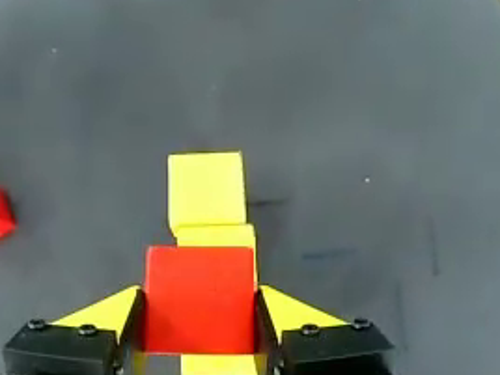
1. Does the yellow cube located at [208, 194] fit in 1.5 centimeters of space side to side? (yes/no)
No.
